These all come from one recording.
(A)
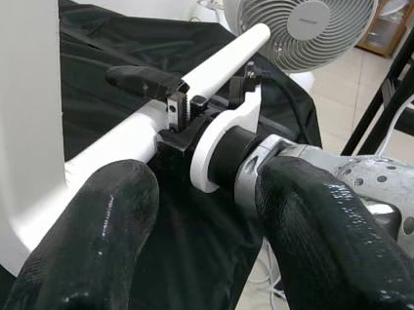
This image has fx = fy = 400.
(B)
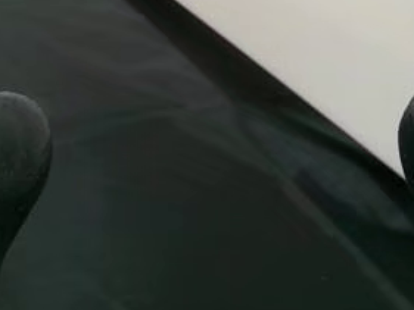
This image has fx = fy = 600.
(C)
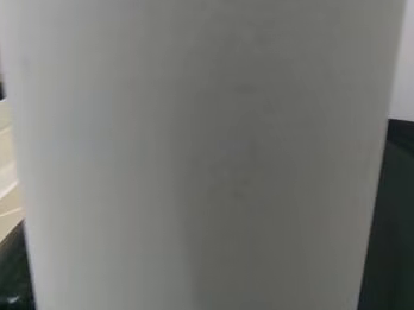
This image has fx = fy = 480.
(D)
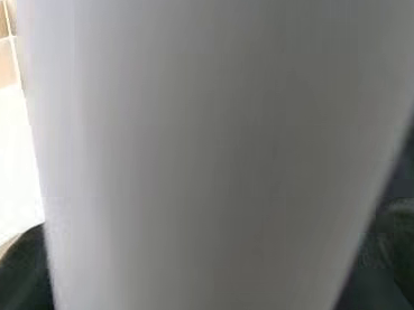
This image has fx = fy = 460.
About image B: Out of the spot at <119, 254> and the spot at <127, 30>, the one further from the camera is the spot at <127, 30>.
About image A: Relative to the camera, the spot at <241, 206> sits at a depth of 29 cm.
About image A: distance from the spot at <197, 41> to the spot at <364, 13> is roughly 28 cm
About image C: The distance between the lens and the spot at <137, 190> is 5 cm.
